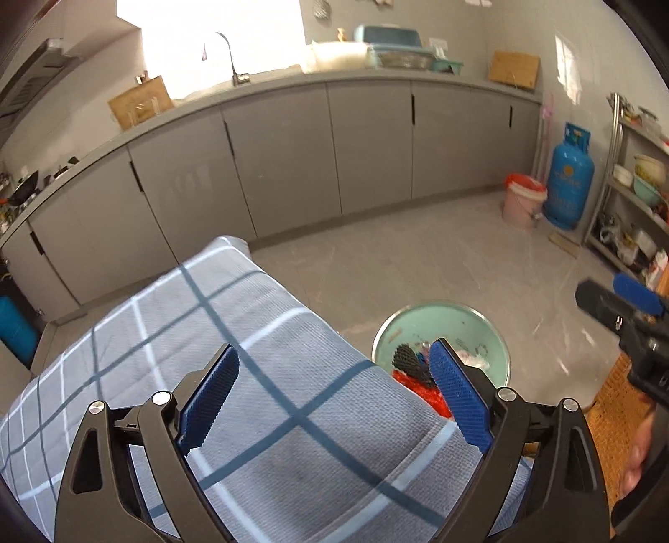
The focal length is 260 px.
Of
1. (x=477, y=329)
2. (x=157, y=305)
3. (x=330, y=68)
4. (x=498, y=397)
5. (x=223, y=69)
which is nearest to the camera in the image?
(x=498, y=397)

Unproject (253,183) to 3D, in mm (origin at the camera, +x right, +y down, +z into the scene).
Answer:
(-328, -383, 1012)

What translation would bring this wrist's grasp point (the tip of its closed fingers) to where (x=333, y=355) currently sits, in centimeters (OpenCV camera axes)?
(0.2, 4.5, 11.5)

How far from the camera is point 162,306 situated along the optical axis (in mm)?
320

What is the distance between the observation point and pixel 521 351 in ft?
2.235

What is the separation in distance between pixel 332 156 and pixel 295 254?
0.476 meters

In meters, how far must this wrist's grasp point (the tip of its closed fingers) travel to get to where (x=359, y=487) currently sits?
0.131

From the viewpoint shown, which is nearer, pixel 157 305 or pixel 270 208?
pixel 157 305

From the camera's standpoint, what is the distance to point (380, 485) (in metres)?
0.145

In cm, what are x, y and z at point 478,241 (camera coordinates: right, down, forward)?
(73.0, -16.2, 112.6)

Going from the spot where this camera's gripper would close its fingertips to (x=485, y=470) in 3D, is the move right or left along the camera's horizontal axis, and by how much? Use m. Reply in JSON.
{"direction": "right", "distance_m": 0.036}

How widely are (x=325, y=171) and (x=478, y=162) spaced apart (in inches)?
37.86

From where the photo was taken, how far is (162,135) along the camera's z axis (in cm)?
73.6

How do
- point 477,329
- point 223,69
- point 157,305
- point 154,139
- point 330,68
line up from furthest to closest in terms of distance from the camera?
point 223,69, point 330,68, point 154,139, point 477,329, point 157,305

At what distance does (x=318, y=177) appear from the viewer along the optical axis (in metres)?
1.090

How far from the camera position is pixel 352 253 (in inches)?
45.67

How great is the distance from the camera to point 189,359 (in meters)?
0.254

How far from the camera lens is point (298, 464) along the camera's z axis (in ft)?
0.550

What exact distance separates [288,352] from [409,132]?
46.47 inches

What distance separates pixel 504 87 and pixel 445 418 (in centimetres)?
171.2

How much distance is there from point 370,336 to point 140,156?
112.9 centimetres

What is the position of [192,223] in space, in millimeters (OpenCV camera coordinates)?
(-619, -227, 1019)

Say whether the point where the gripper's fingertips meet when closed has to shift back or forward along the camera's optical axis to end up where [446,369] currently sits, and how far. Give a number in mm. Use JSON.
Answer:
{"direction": "back", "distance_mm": 40}

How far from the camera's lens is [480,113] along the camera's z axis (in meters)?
1.062

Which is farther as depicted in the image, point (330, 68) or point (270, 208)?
point (270, 208)

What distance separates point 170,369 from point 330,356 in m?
0.188

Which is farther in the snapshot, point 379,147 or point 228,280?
point 379,147
